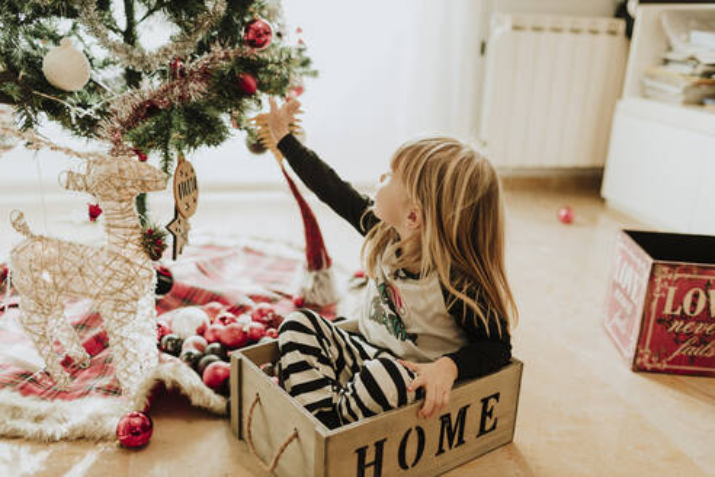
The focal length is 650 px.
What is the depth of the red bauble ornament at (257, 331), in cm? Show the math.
Edges: (256, 321), (256, 342)
Real size ~ 4.2 cm
Size in the image = 342 - 321 = 21 px
Depth = focal length * real size / size in the image = 650 * 4.2 / 21 = 130.0 cm
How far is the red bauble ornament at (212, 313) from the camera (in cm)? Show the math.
Edges: (206, 315), (223, 305)
Real size ~ 4.5 cm
Size in the image = sqrt((223 - 206)**2 + (315 - 305)**2) = 20 px
Depth = focal length * real size / size in the image = 650 * 4.5 / 20 = 146.2 cm
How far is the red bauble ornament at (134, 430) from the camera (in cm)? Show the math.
Edges: (115, 429), (153, 429)
Real size ~ 6.0 cm
Size in the image = 153 - 115 = 38 px
Depth = focal length * real size / size in the image = 650 * 6.0 / 38 = 102.6 cm
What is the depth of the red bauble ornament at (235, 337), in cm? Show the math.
Edges: (220, 335), (247, 335)
Real size ~ 5.5 cm
Size in the image = 247 - 220 = 27 px
Depth = focal length * real size / size in the image = 650 * 5.5 / 27 = 132.4 cm
